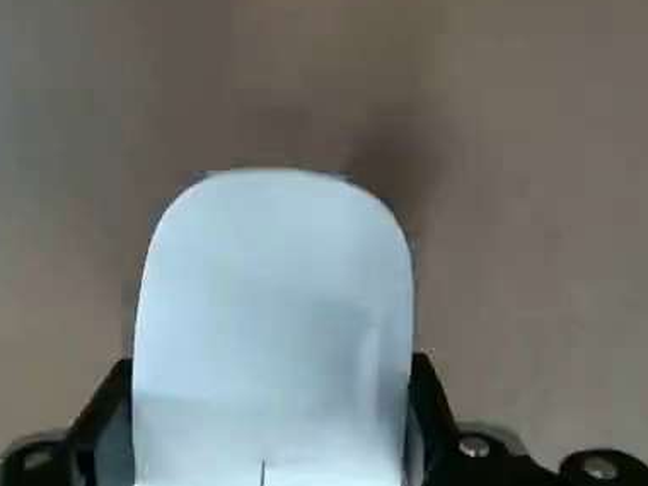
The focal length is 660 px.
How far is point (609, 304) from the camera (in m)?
0.18
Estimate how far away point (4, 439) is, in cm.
21.0
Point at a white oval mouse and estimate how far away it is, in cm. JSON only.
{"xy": [275, 323], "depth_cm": 12.5}
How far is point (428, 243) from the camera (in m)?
0.19
